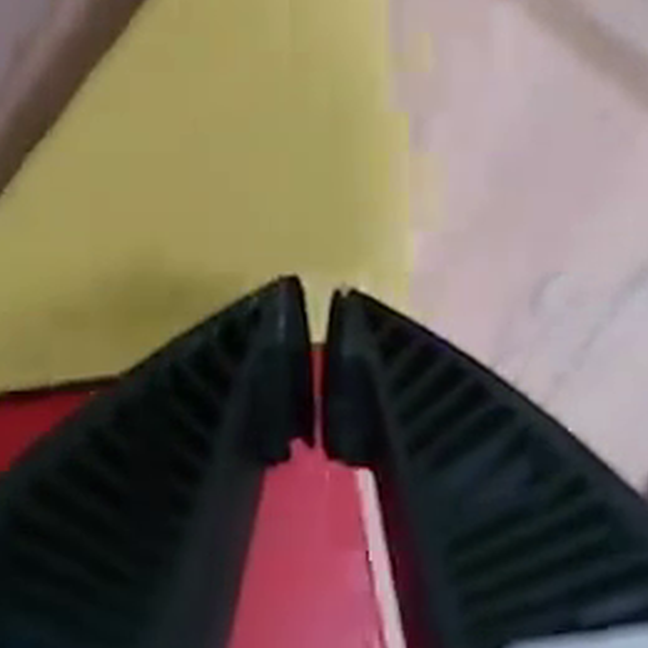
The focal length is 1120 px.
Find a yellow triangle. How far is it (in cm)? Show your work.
Position in the image: (228, 153)
Opposite edges: (96, 67), (399, 299)
Apparent span = sqrt((399 - 96)^2 + (299 - 67)^2) = 382 px
True span: about 4.8 cm
Depth = focal length * true span / apparent span = 1120 * 4.8 / 382 = 14.1 cm
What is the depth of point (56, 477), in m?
0.097
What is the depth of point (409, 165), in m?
0.146
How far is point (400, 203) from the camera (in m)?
0.146
